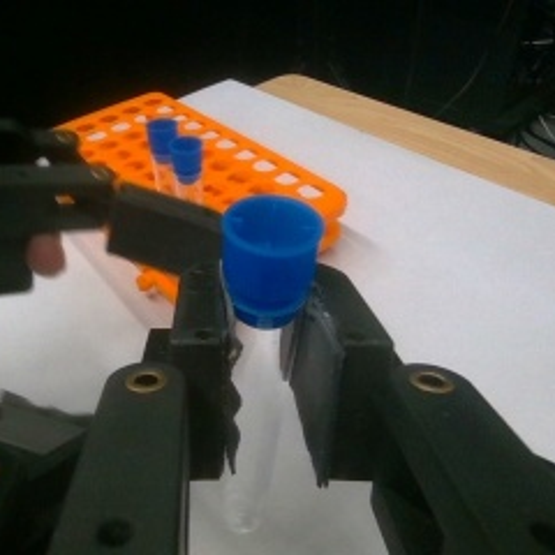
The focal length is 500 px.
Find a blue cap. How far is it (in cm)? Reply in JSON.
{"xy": [274, 225], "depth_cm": 7.4}
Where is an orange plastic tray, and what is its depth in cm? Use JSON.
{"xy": [246, 169], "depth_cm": 34.6}
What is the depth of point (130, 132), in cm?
40.9
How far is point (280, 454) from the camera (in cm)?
24.0
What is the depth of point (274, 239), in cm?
7.4
